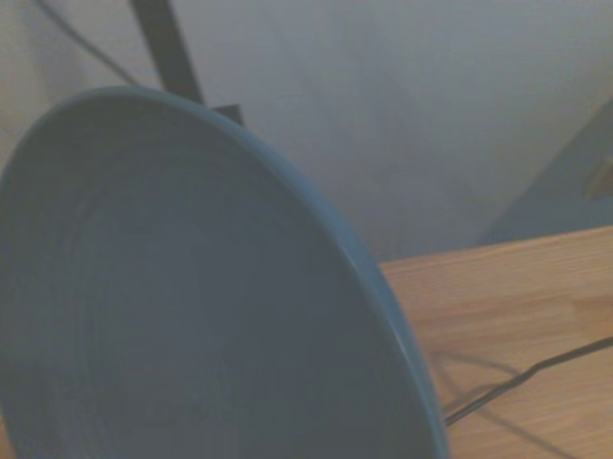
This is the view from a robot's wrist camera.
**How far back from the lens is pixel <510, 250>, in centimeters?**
45.3 centimeters

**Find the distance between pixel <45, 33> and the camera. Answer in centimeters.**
52.9 centimeters

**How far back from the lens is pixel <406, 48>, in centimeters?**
56.8 centimeters

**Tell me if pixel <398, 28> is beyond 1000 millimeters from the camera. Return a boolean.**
false

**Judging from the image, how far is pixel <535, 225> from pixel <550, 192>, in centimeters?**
9.2 centimeters

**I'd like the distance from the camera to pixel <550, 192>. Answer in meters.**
0.902 meters

